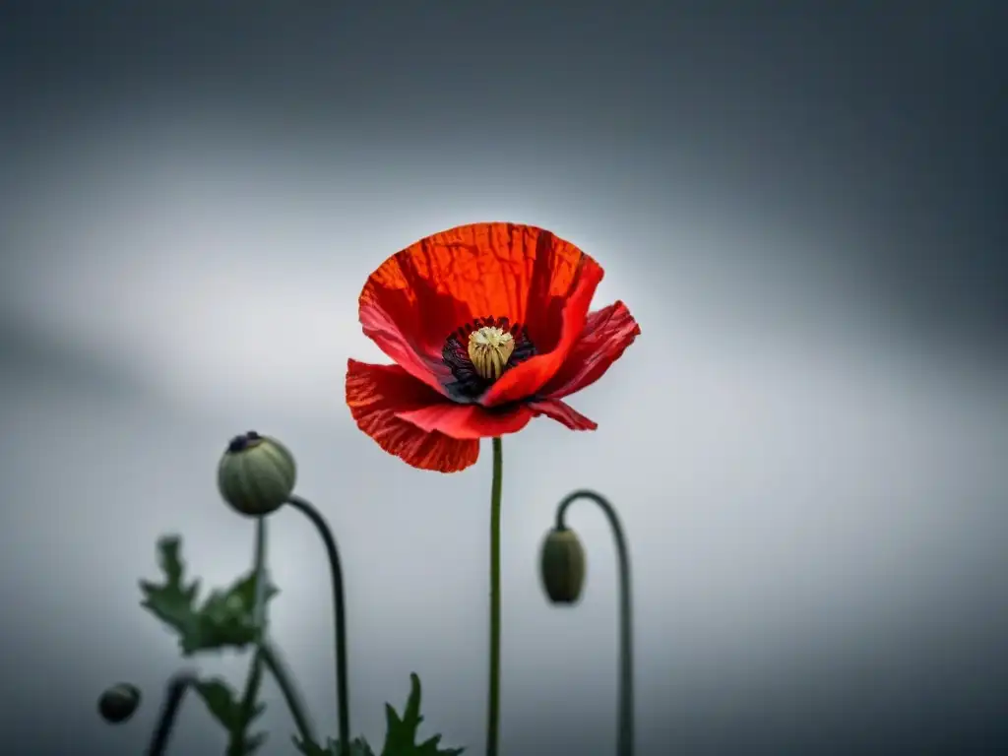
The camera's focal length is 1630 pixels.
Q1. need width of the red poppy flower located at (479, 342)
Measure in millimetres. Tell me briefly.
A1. Around 73 mm, I'd say.

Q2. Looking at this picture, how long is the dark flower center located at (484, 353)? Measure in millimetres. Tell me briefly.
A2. 25 mm end to end.

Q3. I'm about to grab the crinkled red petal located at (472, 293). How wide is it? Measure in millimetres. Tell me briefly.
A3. About 63 mm across.

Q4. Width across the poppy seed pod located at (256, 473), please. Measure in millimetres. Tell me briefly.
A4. Just about 21 mm.

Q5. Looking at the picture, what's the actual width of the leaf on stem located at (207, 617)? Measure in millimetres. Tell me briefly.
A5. The leaf on stem located at (207, 617): about 28 mm.

